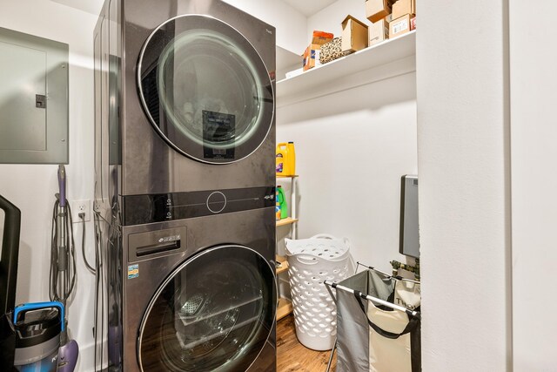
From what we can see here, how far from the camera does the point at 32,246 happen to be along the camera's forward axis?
1454 millimetres

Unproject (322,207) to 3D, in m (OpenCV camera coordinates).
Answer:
(0.38, 0.19, 2.29)

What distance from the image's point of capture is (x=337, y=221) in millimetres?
2180

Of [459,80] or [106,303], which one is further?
[106,303]

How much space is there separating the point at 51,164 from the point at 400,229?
2124mm

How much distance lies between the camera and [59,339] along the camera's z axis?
1116mm

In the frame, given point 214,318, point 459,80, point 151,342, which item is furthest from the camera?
point 214,318

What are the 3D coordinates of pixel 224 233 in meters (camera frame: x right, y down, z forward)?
(-0.25, 0.21, 1.19)

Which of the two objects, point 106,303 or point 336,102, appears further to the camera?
point 336,102

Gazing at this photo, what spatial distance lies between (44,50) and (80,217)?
0.95 m

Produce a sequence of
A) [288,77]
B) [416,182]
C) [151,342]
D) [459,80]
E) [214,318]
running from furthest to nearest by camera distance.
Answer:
[288,77], [416,182], [214,318], [151,342], [459,80]

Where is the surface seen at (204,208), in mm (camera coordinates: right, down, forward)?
(-317, 97, 1139)

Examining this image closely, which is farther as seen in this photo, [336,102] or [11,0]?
[336,102]

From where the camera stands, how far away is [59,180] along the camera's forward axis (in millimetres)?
1439

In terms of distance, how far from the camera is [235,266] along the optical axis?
1.24 metres

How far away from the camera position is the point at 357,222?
2.05 m

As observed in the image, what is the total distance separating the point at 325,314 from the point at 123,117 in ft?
5.44

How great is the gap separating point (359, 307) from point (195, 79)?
1357 mm

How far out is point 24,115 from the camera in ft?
4.61

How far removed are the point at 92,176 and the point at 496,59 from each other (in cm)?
193

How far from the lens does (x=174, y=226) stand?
106cm

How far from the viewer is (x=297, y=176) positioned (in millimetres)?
2195

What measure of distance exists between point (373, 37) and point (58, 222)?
7.08 feet
